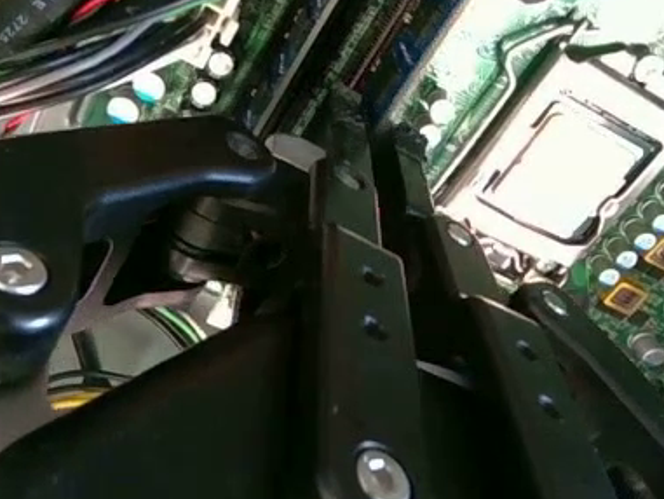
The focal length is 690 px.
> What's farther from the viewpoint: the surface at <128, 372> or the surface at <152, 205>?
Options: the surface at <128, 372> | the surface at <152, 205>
the surface at <128, 372>
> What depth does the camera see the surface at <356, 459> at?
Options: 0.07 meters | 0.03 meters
0.07 meters
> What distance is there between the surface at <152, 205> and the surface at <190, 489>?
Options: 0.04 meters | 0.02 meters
0.04 meters
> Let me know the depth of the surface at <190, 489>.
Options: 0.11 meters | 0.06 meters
0.06 meters
